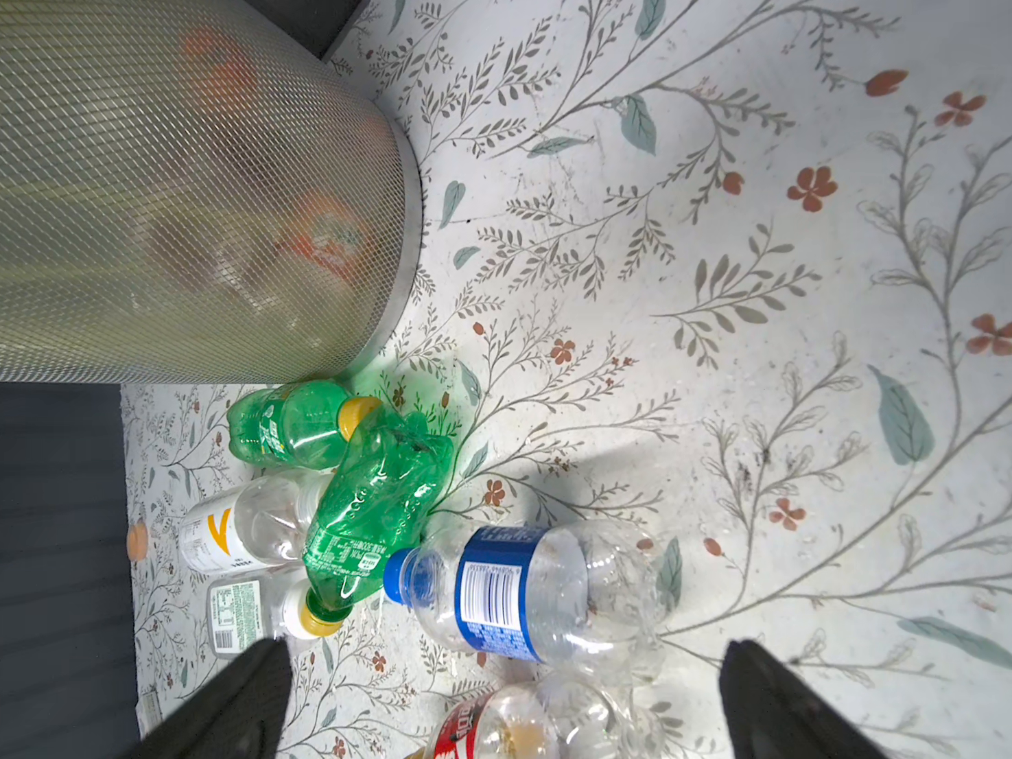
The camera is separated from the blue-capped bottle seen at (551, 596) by 7.6 in.
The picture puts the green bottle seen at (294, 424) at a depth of 12.4 in.
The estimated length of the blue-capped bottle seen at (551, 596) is 6.0 in.
